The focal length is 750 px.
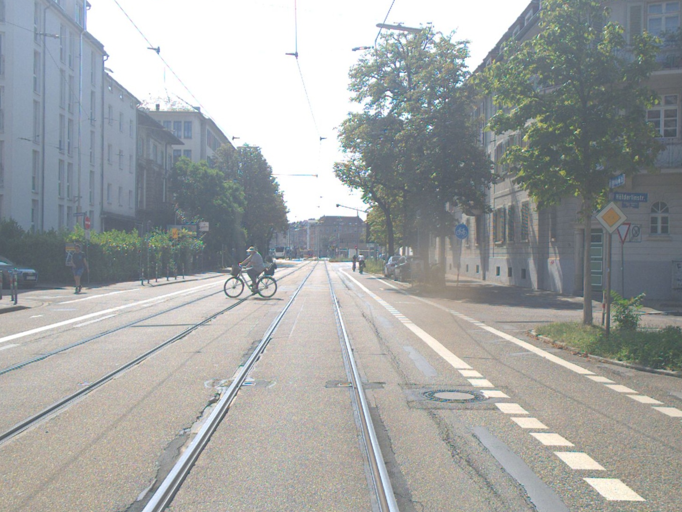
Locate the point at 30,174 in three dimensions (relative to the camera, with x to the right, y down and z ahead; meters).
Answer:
(-17.35, -4.32, 42.41)

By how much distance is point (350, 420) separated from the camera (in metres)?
7.06

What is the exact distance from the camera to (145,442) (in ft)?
20.3

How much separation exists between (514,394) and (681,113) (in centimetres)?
2201

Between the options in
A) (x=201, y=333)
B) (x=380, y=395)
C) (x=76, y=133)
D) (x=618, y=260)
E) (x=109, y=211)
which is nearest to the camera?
(x=380, y=395)

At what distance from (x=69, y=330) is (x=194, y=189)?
210ft

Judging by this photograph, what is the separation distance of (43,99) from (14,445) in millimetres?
42179

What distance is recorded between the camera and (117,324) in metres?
16.0

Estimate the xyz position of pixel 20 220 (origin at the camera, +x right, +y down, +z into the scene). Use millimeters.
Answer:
(-17331, -1833, 41079)

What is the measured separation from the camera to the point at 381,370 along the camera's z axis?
10.1 meters

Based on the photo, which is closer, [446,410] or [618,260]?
[446,410]

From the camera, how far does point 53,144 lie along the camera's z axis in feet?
151

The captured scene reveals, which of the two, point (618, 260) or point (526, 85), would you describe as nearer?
point (526, 85)

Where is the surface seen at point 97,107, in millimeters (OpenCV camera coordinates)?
(-17550, -10217, 54792)

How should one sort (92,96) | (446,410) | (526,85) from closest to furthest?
(446,410)
(526,85)
(92,96)

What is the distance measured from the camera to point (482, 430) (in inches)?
263

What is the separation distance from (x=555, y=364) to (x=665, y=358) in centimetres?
166

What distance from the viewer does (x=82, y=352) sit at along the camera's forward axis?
11.6m

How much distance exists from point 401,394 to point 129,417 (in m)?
2.91

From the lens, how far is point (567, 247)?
3001cm

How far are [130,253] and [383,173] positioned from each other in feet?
46.4

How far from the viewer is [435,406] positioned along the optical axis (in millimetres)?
7825
